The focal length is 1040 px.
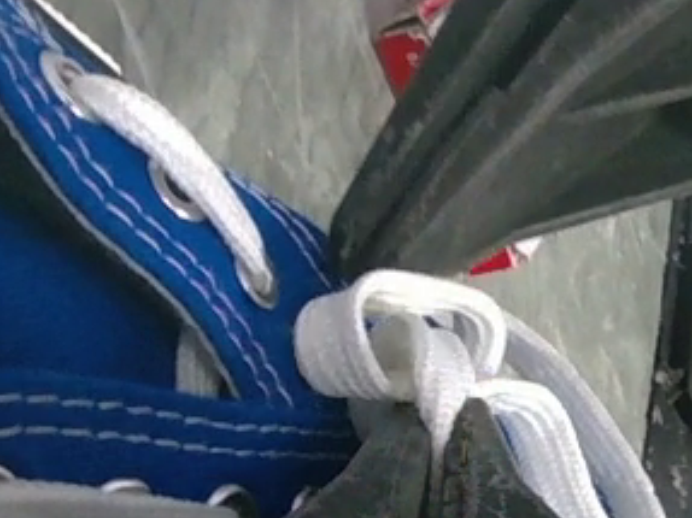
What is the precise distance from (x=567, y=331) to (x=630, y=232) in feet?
0.28

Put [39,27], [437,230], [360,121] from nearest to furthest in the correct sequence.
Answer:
[39,27], [437,230], [360,121]

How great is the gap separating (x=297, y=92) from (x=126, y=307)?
0.12m

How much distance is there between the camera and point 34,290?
0.369ft

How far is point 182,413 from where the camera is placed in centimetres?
11.9

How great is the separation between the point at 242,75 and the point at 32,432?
0.405 feet

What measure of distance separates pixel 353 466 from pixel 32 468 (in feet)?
0.11

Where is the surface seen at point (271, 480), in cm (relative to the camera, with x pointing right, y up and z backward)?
(-0.9, -2.7, -12.7)

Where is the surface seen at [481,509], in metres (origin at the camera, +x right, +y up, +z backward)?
(0.013, -0.024, -0.098)

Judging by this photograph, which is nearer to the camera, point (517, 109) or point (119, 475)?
point (119, 475)

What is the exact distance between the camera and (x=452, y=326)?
0.478 ft

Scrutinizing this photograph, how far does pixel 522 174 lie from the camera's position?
150mm

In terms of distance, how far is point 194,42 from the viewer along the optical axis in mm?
204

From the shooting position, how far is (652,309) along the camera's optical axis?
0.42m

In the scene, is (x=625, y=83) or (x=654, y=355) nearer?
(x=625, y=83)

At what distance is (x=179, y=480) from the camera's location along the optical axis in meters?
0.12

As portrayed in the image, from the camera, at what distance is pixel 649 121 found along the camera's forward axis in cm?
17.1
